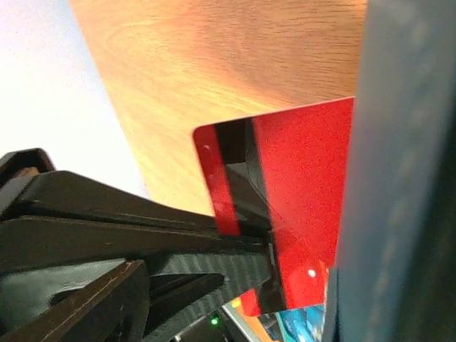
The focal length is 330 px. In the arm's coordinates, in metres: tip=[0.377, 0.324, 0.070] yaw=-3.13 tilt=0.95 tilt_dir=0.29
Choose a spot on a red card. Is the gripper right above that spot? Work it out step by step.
Red card: pixel (295, 187)
Going straight down, the gripper lands at: (333, 235)
Gap right in the picture ≈ -0.012 m
Gap up in the picture ≈ 0.016 m
Picture right, in the arm's axes = (cos(yaw), sin(yaw)) = (cos(-3.13), sin(-3.13)) = (-1.000, -0.012)
Picture up, in the arm's axes = (-sin(yaw), cos(yaw)) = (0.012, -1.000)
Move = gap right * picture right + gap up * picture up = -0.012 * (-1.000, -0.012) + 0.016 * (0.012, -1.000) = (0.012, -0.016) m
Goal = tip + move = (0.377, 0.324) + (0.012, -0.016) = (0.389, 0.308) m
Length of the move = sqrt(0.012^2 + (-0.016)^2) = 0.02000 m
Lined up (within 0.02 m)? 0.02000 >= 0.02, so no
